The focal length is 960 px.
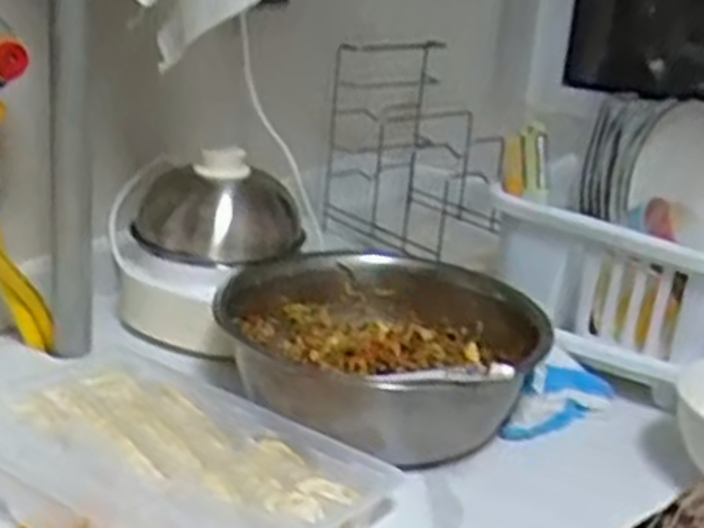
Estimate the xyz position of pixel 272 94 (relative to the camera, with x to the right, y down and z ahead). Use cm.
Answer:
(-11.0, -23.3, 132.3)

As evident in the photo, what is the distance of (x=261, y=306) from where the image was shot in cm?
84.1

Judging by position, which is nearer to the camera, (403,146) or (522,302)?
(522,302)

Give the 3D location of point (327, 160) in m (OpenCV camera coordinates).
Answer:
(-0.032, -0.131, 1.216)

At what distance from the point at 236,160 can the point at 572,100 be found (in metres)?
0.825

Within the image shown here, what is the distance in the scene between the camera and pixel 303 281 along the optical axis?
0.877 m

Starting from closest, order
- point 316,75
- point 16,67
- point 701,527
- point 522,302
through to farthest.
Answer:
point 701,527, point 16,67, point 522,302, point 316,75

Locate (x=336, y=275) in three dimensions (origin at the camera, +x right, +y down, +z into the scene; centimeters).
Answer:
(-1.4, 1.1, 88.9)

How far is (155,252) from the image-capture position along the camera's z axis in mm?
855

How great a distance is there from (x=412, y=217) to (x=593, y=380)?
0.541 metres

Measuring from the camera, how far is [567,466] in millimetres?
791

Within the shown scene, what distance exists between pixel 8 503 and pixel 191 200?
0.309 m

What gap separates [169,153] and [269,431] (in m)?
0.506

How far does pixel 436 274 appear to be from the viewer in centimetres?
89.4

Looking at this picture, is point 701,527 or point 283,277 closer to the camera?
point 701,527

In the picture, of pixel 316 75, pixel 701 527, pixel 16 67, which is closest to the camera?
pixel 701 527

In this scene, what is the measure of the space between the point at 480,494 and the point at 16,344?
42.6 centimetres

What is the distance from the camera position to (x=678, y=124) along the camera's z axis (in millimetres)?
1175

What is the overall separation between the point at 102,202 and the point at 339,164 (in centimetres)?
34.9

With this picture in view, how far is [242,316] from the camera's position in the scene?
2.704ft

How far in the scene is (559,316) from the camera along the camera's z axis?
37.65 inches

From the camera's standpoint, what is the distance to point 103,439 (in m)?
0.654
